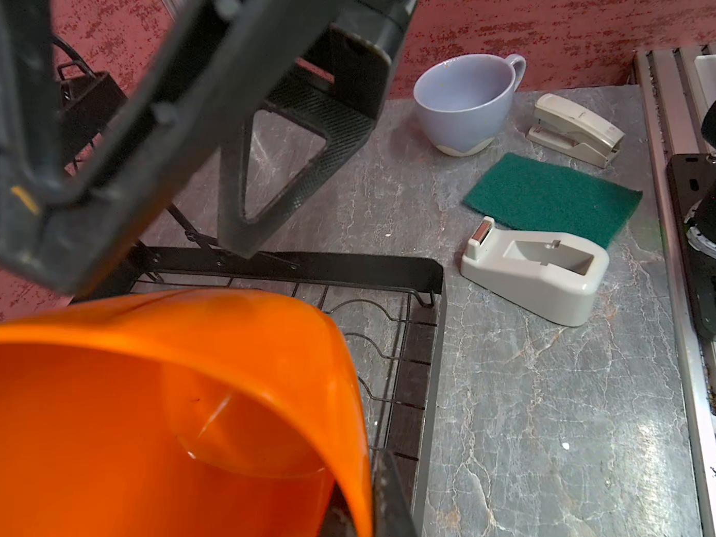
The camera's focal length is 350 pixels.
**Question:** How far away from the viewer does the point at 635,344 sit? No need to be exact.
**Answer:** Roughly 28 centimeters.

**Question:** Looking at this photo, is the point at 451,401 or the point at 388,73 farther from where the picture was taken?
**Answer:** the point at 451,401

**Question:** Tell me the distance between the point at 418,496 and the point at 617,304. No need to be exact.
**Answer:** Looks like 23 centimeters.

**Question:** From where this photo was taken, how far away is the point at 617,304? No need to be exact.
**Answer:** Somewhere near 30 centimeters.

**Question:** how far away is the point at 474,336 from the point at 388,73
No need to be exact.
**Answer:** About 26 centimeters.

**Question:** Tell me the distance between the point at 480,131 and the point at 451,401. No need to be exact.
**Answer:** Estimated: 29 centimeters.

**Question:** Give me the depth of the point at 480,131. No need to be exact.
**Answer:** I'd estimate 42 centimeters.

